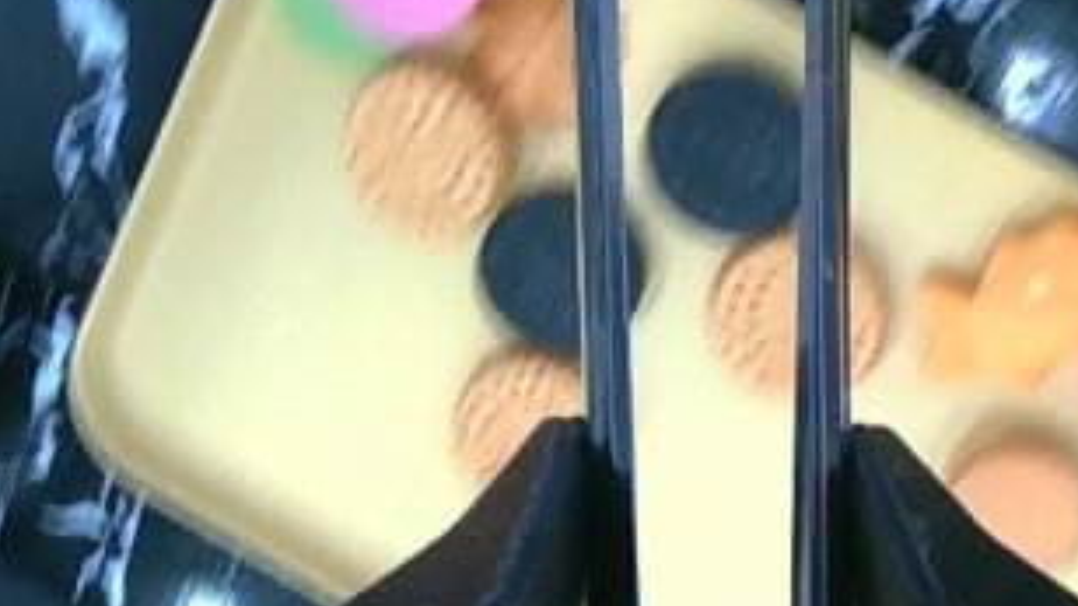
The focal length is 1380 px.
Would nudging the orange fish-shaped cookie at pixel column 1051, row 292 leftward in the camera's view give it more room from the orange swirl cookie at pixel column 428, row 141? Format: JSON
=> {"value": "no"}
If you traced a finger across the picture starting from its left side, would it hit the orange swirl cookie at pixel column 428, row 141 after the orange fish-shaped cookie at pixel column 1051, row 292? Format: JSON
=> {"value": "no"}
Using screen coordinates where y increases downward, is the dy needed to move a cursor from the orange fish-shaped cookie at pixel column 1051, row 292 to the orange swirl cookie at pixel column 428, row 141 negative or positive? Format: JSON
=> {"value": "negative"}
